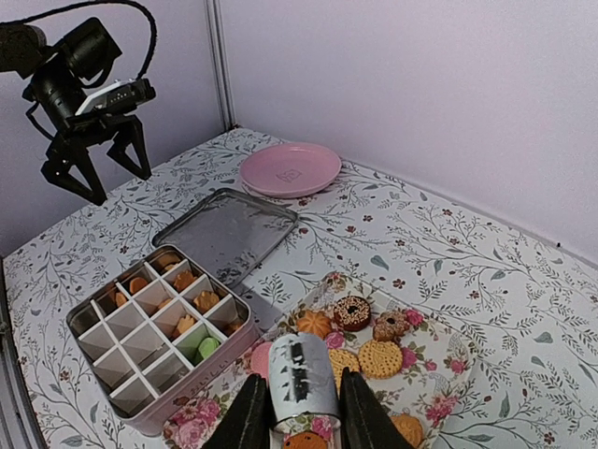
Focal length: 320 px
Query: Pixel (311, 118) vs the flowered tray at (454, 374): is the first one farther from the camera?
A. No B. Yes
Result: B
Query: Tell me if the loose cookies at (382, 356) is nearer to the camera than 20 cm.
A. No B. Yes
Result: A
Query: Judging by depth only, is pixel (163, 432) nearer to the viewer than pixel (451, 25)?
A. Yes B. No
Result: A
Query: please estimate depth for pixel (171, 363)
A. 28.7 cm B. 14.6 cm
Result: A
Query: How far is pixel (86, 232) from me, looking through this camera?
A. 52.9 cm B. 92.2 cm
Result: A
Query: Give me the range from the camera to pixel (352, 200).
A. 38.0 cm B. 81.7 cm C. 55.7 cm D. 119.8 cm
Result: C
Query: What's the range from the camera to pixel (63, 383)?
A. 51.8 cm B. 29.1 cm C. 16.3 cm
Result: B
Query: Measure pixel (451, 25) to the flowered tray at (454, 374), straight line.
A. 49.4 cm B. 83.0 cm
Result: A
